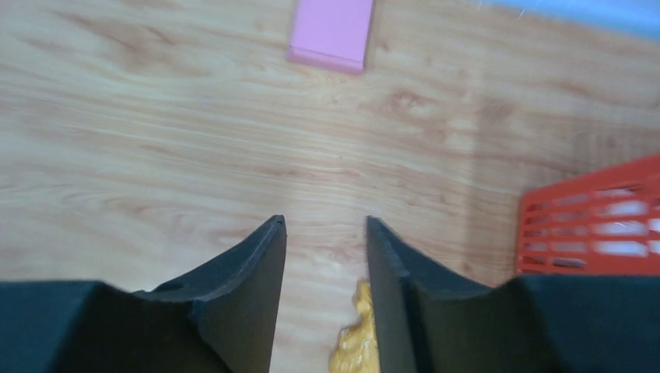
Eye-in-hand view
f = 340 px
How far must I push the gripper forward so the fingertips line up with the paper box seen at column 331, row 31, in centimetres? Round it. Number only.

28

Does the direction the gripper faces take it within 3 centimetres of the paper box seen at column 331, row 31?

no

